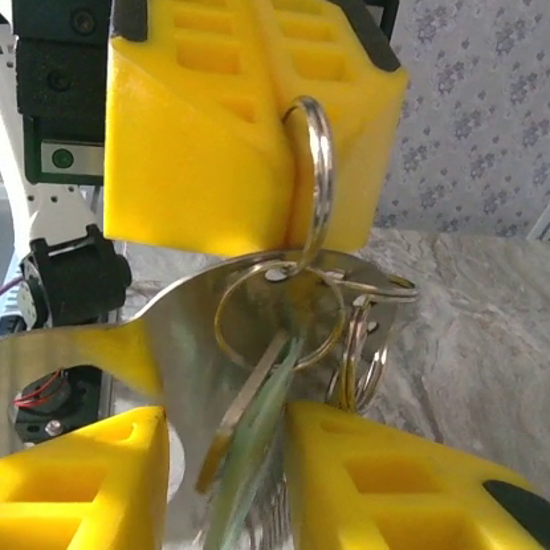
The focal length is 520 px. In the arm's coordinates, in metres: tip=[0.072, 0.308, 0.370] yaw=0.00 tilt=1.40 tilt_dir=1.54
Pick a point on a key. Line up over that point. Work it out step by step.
Key: at (247, 438)
Spot straight below the gripper: (227, 428)
Error right in the picture ≈ 0.002 m
Error up in the picture ≈ -0.006 m
Picture right, in the arm's axes = (cos(yaw), sin(yaw)) = (cos(0.00), sin(0.00)) = (1.000, 0.000)
Picture up, in the arm's axes = (-sin(yaw), cos(yaw)) = (0.000, 1.000)
Move = error right * picture right + error up * picture up = 0.002 * (1.000, 0.000) + (-0.006) * (0.000, 1.000) = (0.002, -0.006) m
Target = tip + move = (0.072, 0.308) + (0.002, -0.006) = (0.074, 0.302) m
Length of the move = sqrt(0.002^2 + (-0.006)^2) = 0.006 m
Lined up before moving (within 0.02 m)? 0.006 < 0.02, so yes
